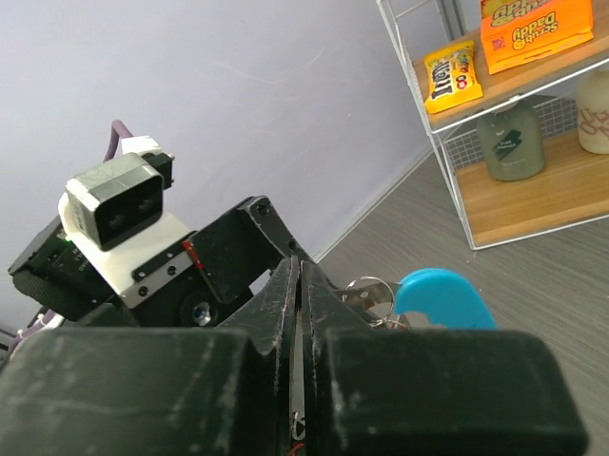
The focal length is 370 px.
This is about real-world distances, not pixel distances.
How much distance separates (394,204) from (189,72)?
1.463ft

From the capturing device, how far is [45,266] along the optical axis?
23.4 centimetres

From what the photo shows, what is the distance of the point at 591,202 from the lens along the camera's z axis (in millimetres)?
528

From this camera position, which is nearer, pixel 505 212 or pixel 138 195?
pixel 138 195

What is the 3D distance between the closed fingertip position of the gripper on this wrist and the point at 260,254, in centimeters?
10.8

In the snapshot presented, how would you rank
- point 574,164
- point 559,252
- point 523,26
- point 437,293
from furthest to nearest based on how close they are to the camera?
point 574,164 → point 559,252 → point 523,26 → point 437,293

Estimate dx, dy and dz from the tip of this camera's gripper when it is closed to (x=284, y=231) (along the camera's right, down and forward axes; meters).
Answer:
(-0.012, -0.015, 0.101)

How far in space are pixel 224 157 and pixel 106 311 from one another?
512mm

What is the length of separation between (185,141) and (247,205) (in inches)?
17.08

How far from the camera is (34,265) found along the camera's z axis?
23.2 centimetres

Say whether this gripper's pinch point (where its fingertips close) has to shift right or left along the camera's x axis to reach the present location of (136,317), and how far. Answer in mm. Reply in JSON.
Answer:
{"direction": "left", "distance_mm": 92}

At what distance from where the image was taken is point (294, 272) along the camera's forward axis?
0.132m

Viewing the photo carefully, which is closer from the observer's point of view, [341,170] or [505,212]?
[505,212]

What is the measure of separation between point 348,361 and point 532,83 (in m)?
0.471

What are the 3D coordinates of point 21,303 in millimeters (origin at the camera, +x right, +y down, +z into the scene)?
(-451, 121, 584)

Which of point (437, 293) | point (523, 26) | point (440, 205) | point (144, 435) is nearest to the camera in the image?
point (144, 435)

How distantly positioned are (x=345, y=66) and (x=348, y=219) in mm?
323

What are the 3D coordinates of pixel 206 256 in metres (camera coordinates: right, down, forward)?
(-0.061, 0.018, 0.229)

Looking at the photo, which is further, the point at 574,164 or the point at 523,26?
the point at 574,164

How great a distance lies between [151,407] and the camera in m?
0.030

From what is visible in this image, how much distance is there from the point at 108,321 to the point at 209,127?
1.658 ft

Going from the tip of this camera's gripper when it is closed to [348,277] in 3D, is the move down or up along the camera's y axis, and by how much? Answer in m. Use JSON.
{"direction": "down", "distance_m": 0.076}

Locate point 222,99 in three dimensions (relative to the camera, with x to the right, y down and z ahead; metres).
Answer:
(-0.141, -0.216, 0.624)

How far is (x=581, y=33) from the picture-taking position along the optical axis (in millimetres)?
394

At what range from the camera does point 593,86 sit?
510 millimetres

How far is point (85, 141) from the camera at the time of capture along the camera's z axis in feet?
1.806

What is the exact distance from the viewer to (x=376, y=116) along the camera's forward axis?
786mm
